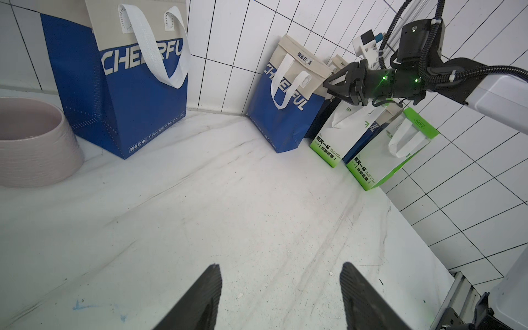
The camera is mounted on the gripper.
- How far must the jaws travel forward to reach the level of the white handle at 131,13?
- 25.7 cm
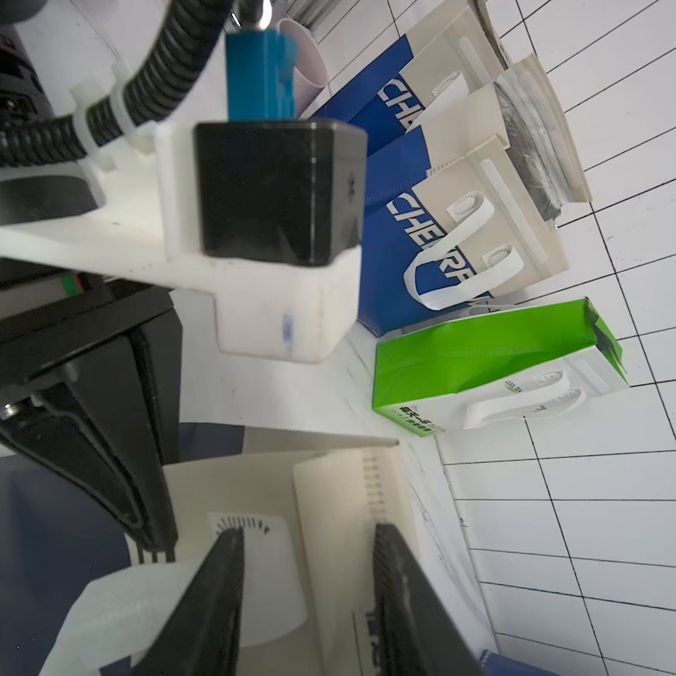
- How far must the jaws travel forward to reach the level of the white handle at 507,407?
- 29.6 cm
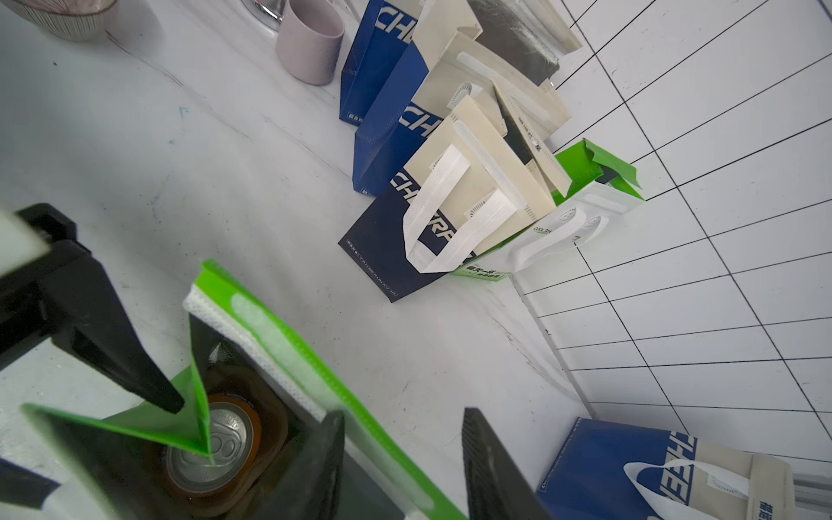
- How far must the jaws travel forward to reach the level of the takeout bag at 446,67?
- 31.1 cm
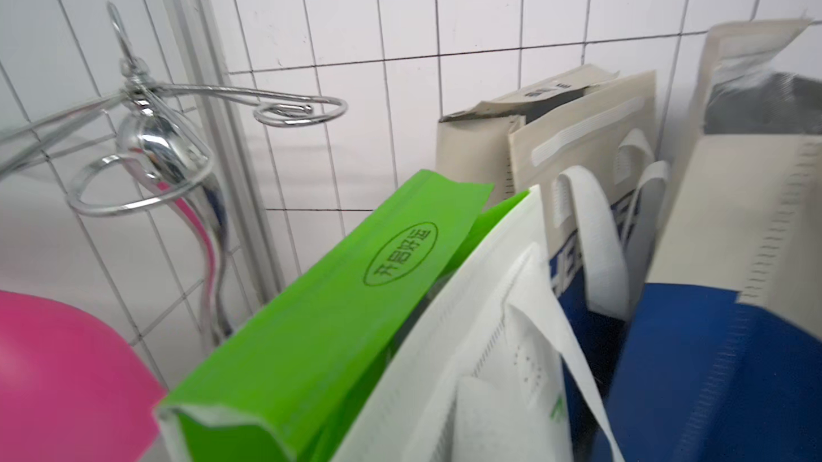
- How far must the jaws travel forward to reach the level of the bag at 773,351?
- 7.0 cm
